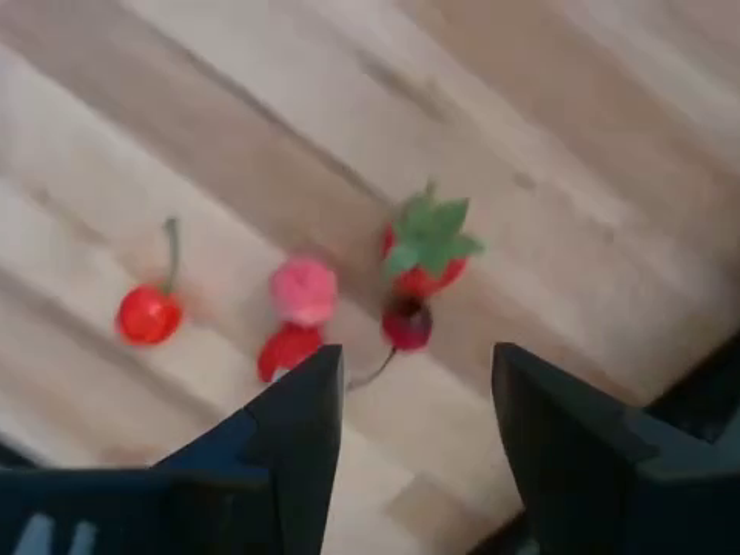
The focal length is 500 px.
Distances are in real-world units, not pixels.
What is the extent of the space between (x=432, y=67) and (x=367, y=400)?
14.6 centimetres

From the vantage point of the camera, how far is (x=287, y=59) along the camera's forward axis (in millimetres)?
190

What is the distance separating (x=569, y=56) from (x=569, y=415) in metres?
0.153

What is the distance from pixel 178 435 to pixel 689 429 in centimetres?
24.3

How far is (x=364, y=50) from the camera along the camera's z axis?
18.5cm

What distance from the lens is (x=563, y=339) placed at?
0.219 m

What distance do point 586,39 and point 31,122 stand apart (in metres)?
0.222

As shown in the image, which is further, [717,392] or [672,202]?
[717,392]

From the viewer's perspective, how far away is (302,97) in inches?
7.65

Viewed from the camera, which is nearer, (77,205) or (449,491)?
(77,205)

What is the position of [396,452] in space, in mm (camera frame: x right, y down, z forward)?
(13, 86, 244)

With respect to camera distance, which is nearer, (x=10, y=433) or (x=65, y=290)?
(x=65, y=290)

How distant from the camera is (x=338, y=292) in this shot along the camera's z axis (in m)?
0.213

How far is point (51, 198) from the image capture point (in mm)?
221

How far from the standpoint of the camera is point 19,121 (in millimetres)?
209

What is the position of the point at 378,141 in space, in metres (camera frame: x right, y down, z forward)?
(0.003, -0.053, 0.195)

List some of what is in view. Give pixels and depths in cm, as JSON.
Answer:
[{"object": "red berries", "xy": [404, 301], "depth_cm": 21.2}]

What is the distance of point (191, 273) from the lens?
218 millimetres
